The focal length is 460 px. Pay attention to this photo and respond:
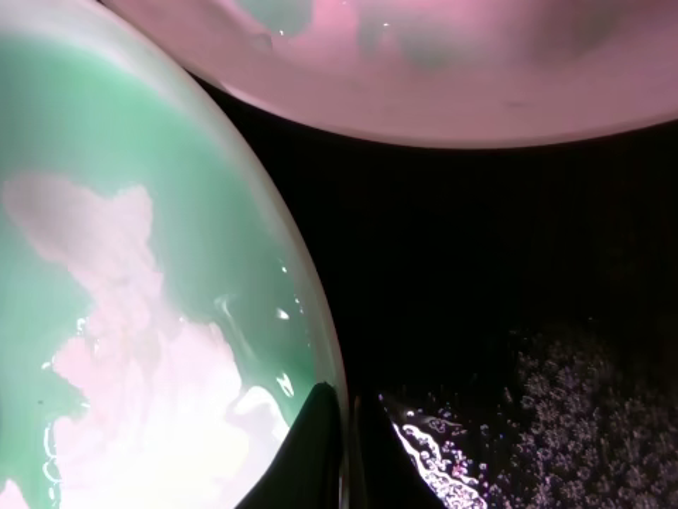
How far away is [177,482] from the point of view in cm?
11.1

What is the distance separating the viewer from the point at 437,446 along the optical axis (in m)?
0.105

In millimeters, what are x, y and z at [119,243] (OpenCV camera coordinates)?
(-52, -3, 108)

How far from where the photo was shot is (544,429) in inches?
3.89

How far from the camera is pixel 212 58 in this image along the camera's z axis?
0.298 ft

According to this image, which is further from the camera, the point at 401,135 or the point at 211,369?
the point at 211,369

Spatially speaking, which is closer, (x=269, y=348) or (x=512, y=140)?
(x=512, y=140)

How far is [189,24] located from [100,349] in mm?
79

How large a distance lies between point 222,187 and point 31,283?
62 mm

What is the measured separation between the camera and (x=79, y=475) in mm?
117

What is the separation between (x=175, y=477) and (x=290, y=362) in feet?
0.141

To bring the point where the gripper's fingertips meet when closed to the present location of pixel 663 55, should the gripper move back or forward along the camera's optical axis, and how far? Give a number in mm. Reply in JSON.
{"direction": "back", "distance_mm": 22}

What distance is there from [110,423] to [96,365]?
0.049ft

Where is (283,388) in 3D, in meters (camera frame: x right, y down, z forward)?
(-0.013, 0.030, 0.104)

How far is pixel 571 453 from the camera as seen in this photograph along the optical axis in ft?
0.322

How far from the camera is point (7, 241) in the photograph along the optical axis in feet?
0.383

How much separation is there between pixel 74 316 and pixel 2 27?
0.068m

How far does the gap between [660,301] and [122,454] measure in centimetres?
12.7

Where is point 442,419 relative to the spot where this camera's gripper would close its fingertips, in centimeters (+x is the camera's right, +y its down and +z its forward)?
(2.5, 0.3, 0.9)

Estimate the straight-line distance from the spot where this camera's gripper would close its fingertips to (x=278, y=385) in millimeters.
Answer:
16

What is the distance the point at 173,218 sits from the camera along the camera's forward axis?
0.103 metres

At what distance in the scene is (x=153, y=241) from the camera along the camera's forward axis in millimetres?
105

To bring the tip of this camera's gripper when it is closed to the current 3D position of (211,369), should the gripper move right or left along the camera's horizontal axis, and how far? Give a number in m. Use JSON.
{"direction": "left", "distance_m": 0.029}

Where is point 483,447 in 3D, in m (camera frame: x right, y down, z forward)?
(0.032, 0.043, 0.103)
